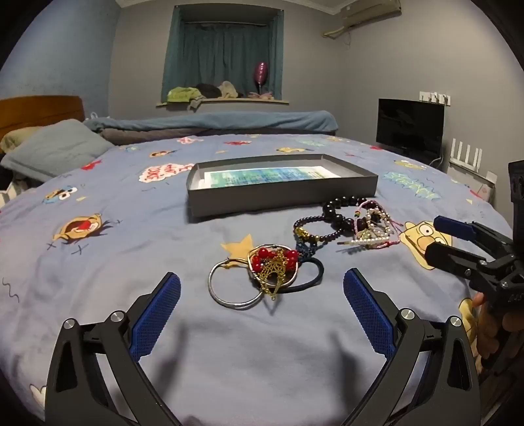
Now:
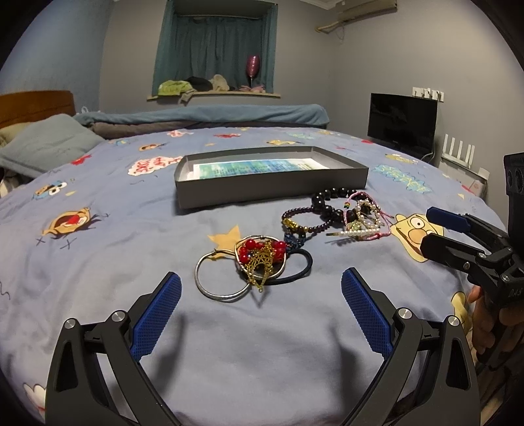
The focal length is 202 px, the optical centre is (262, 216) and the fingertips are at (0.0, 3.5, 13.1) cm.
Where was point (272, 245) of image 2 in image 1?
[284, 254]
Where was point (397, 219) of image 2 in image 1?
[406, 227]
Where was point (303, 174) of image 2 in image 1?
[314, 183]
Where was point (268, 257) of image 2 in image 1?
[281, 266]
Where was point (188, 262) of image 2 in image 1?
[201, 271]
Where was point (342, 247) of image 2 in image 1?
[352, 256]
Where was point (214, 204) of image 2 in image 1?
[226, 213]
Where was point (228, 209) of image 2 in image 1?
[241, 217]
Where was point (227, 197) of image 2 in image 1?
[239, 206]
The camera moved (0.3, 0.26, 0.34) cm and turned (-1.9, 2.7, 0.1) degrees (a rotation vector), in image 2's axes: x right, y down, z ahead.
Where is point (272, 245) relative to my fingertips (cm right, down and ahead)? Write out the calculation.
Same point in image 1: (284, 254)
Lens distortion: small
Corrected for the turn = (284, 254) rotated by (1.9, -2.7, -0.1) degrees = (274, 247)
Parallax in x = 274 - 272 = 2 px, too small to triangulate
Estimated depth ≈ 17.5 cm
Right of the camera = (x - centre x) * depth / focal length = (272 - 262) * 17.5 / 202 = 0.9 cm
Down from the camera = (y - centre y) * depth / focal length = (245 - 216) * 17.5 / 202 = 2.5 cm
Offset = (right, down, depth) - fingertips = (0.9, 2.5, 17.5) - (0.0, 3.5, 13.1) = (0.9, -1.0, 4.4) cm
Between the fingers? no
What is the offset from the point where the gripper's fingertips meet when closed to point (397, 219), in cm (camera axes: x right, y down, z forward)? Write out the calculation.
Same point in image 1: (406, 227)
Lens distortion: too large to triangulate
Estimated depth ≈ 23.6 cm
Right of the camera ≈ 18.9 cm
Down from the camera ≈ 0.4 cm
Offset = (right, down, depth) - fingertips = (18.9, 0.4, 23.6) - (0.0, 3.5, 13.1) = (18.9, -3.1, 10.5) cm
Between the fingers? no
